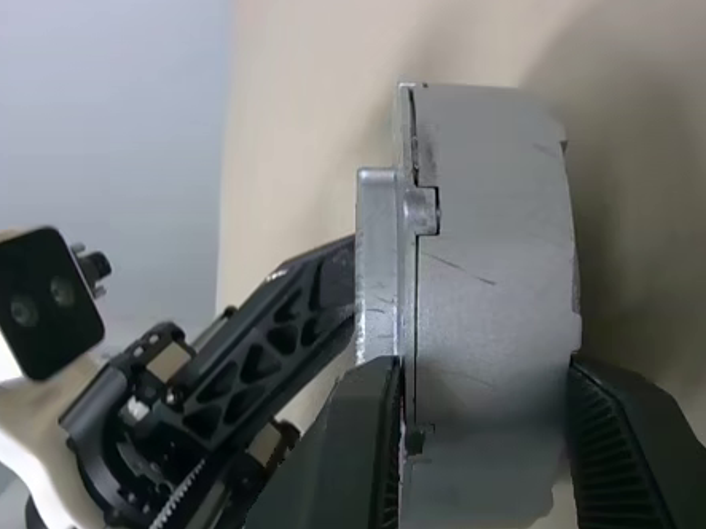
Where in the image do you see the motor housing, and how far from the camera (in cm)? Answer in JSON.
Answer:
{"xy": [496, 289], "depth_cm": 9.0}

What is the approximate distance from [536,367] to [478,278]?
1.5 cm

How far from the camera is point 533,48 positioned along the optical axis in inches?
6.14

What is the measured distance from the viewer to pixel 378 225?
10.4 cm

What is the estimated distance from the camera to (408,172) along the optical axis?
0.098m

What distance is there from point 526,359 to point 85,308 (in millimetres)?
136

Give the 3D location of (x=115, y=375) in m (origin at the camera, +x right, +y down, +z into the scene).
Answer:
(-0.058, 0.028, 0.159)

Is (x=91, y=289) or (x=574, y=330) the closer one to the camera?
(x=574, y=330)

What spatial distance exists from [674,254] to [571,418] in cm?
3.9

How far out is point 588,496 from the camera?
81 millimetres

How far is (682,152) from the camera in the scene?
10.6 cm

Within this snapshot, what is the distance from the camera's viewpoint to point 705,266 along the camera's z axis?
0.327 feet

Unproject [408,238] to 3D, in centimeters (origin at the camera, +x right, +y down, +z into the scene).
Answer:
(0.8, -0.4, 9.3)

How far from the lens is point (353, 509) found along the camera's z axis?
0.062 m

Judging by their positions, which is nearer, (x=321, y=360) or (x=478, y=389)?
(x=478, y=389)

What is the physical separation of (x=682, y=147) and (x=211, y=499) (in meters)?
0.136

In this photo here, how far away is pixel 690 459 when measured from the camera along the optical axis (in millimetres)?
64

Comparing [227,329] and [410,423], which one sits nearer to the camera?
[410,423]
